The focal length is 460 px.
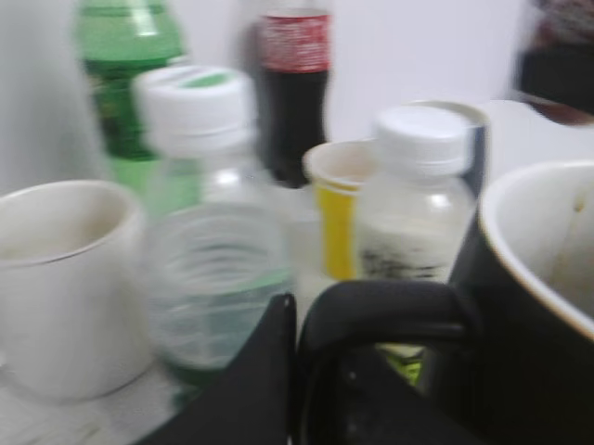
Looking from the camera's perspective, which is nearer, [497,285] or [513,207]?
[497,285]

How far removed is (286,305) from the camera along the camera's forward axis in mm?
108

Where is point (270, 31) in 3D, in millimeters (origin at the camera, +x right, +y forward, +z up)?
(-23, 389, 149)

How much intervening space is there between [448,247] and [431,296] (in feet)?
0.384

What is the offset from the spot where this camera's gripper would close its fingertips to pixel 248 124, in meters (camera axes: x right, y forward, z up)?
(-0.017, 0.018, 0.057)

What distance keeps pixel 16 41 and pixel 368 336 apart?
339 mm

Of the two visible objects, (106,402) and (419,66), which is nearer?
(106,402)

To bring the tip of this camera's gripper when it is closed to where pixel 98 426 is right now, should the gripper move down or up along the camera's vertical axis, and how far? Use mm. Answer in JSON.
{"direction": "down", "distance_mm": 75}

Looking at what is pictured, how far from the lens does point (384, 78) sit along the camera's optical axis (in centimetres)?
54.5

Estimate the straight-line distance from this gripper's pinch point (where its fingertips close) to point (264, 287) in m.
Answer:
0.041

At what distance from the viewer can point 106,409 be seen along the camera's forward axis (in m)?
0.232

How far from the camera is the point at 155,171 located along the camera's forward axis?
274mm

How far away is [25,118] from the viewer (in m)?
0.335

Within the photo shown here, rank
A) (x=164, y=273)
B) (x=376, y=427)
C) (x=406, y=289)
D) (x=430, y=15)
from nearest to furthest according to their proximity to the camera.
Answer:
(x=376, y=427)
(x=406, y=289)
(x=164, y=273)
(x=430, y=15)

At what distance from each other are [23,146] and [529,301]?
1.204 ft

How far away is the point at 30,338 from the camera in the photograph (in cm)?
21.4

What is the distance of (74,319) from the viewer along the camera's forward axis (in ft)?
0.703

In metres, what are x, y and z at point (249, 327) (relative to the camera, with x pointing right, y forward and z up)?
(-0.017, 0.159, -0.042)

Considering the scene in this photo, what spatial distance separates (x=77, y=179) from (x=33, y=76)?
0.279ft

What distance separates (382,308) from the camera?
0.082 meters

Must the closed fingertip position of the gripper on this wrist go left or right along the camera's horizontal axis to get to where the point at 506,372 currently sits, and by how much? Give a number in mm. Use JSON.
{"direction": "right", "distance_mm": 31}

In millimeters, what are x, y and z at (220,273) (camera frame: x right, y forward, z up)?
(-25, 152, -22)

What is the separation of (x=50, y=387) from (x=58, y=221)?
0.296ft

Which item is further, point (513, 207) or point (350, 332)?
point (513, 207)

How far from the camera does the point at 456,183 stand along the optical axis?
19.5 cm

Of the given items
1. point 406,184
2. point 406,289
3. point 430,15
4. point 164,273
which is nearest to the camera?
point 406,289
